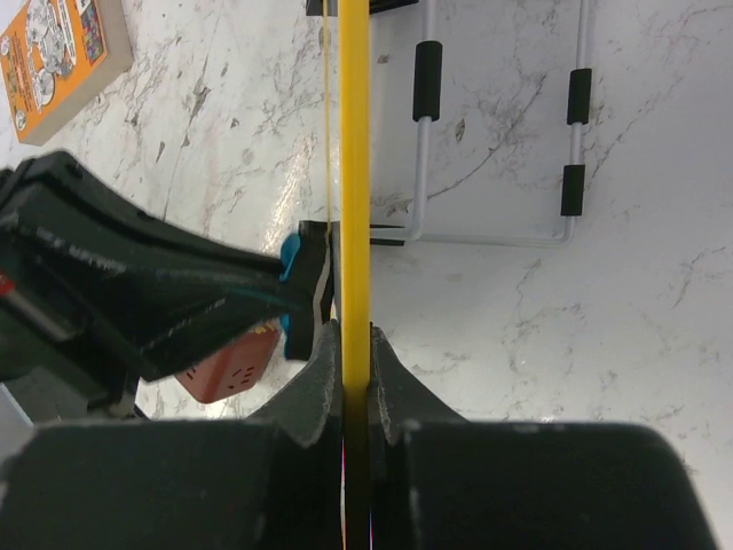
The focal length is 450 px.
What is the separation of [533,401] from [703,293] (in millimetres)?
102

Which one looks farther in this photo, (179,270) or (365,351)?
(179,270)

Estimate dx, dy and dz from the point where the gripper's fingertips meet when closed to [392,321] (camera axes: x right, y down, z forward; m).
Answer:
(0.021, 0.010, 0.152)

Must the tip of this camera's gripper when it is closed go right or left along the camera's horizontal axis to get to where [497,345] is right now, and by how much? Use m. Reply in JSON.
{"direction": "right", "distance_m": 0.081}

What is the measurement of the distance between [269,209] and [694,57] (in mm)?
275

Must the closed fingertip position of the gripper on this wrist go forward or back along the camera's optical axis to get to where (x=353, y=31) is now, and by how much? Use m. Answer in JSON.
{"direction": "back", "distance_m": 0.066}

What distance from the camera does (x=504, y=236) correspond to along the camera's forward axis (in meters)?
0.26

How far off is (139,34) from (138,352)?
0.36 m

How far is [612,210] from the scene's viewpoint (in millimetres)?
232

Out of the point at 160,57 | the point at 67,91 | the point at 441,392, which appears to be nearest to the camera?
the point at 441,392

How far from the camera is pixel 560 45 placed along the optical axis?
0.24 meters

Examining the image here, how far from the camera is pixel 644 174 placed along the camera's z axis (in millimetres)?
224

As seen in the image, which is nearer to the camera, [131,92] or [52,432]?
[52,432]

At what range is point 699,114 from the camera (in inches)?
8.34

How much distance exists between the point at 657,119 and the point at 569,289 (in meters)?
0.09

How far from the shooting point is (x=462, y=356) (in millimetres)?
278

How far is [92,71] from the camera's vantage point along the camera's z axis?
1.395 feet

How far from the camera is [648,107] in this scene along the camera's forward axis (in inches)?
8.73

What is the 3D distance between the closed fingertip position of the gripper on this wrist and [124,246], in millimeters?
104

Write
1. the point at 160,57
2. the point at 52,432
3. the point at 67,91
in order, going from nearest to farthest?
the point at 52,432 < the point at 160,57 < the point at 67,91

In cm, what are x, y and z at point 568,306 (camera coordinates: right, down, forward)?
(11.3, 1.7, 24.6)

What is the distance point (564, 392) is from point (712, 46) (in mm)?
185

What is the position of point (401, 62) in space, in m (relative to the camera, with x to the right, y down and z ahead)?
(0.024, -0.137, 0.287)

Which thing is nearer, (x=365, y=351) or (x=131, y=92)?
(x=365, y=351)

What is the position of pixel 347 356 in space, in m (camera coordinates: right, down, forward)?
(-0.004, 0.017, 0.095)

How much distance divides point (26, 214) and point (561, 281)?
0.25 m

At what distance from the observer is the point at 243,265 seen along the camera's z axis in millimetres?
213
